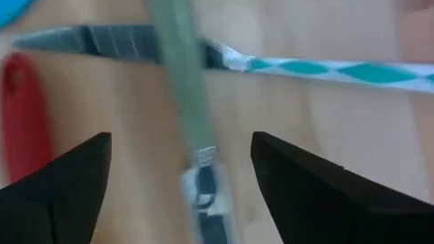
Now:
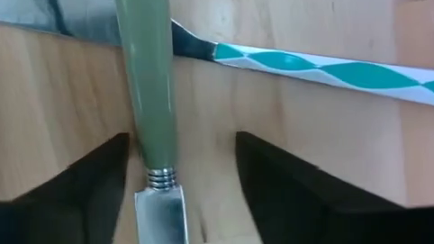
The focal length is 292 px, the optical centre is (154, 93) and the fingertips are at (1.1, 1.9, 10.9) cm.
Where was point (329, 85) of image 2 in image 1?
[346, 84]
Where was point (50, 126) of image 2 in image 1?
[124, 131]
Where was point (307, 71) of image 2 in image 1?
[326, 74]
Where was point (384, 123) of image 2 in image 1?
[399, 115]
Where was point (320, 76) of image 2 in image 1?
[338, 76]
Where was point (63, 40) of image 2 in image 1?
[130, 63]
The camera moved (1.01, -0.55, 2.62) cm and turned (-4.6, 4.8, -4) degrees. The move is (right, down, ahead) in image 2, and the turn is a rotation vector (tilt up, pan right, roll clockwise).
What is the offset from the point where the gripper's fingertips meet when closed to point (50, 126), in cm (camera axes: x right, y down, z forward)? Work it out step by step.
In image 1: (124, 131)
Lens distortion: small
With the camera's turn undone = (124, 131) rotated by (4.6, -4.8, 4) degrees = (98, 105)
Disparity in x = 98 - 50 = 48 px
Pixels from centre = 98 - 154 = -56 px
Depth = (focal length * move right - pixels from centre * move ahead) / disparity = (292 * 1.01 - (-56) * 2.62) / 48 = (294.92 - (-146.72)) / 48 = 441.64 / 48 = 9.2 cm
Right of the camera = (x - centre x) * depth / focal length = (50 - 154) * 9.2 / 292 = -3.3 cm
Down from the camera = (y - centre y) * depth / focal length = (126 - 93) * 9.2 / 292 = 1.0 cm
Offset = (right, down, depth) - fingertips = (-3.3, 1.0, 9.2) - (1.1, 1.9, 10.9) = (-4.4, -0.9, -1.7) cm
Between the fingers? maybe
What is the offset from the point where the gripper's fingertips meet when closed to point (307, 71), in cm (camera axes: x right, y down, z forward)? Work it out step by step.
In image 1: (326, 74)
Lens distortion: small, but there's too little parallax to triangulate reliably
Depth: about 8.9 cm
Right of the camera = (x - centre x) * depth / focal length = (307 - 154) * 8.9 / 292 = 4.7 cm
Down from the camera = (y - centre y) * depth / focal length = (71 - 93) * 8.9 / 292 = -0.7 cm
Offset = (right, down, depth) - fingertips = (4.7, -0.7, 8.9) - (1.1, 1.9, 10.9) = (3.6, -2.6, -2.0) cm
Between the fingers? no
